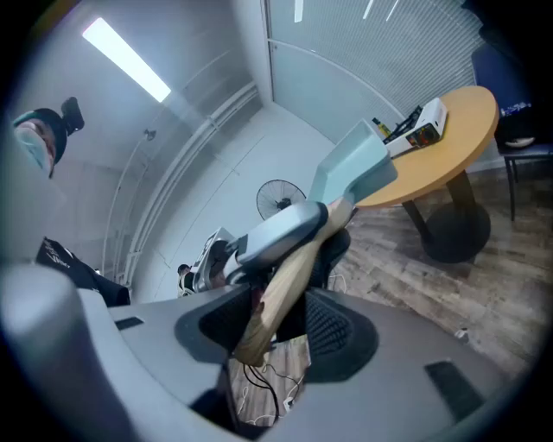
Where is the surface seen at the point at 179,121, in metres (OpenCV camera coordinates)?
(-1.676, -1.693, 1.587)

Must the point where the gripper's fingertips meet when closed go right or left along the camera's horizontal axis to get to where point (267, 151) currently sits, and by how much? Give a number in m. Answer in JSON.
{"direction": "left", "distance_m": 0.166}

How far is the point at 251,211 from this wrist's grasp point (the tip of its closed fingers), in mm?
2116

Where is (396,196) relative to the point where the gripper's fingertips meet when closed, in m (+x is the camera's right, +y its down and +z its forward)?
(0.405, -0.133, 0.239)

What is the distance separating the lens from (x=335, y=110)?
123.8 centimetres

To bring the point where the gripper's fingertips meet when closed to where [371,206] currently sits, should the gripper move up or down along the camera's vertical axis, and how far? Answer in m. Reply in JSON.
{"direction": "up", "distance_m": 0.107}

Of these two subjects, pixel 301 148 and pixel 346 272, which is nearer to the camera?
pixel 346 272

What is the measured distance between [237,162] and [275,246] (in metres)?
2.432

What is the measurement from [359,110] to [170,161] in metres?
2.909

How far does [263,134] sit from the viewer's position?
6.842ft

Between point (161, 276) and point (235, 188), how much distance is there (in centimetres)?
265.8

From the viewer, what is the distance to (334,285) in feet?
4.416

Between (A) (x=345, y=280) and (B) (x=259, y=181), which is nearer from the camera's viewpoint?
(A) (x=345, y=280)

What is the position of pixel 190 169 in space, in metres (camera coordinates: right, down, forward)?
(-1.693, -0.987, 2.174)

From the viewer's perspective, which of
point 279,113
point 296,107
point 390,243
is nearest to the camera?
point 390,243

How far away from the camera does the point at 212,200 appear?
2.220 meters

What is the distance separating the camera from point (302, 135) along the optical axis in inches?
76.18

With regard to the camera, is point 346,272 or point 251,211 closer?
point 346,272

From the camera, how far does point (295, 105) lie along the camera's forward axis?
1.609 meters

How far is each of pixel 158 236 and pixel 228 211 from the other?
1.777 m

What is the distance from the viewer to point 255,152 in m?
2.121

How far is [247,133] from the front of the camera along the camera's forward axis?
6.979 feet

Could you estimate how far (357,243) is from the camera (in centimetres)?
154.0

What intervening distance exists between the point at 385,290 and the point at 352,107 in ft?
5.976

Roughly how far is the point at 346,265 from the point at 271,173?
68.93 inches

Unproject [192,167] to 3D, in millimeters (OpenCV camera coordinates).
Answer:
(-1656, -1036, 2171)

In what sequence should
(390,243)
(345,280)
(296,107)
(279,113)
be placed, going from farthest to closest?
(279,113), (296,107), (345,280), (390,243)
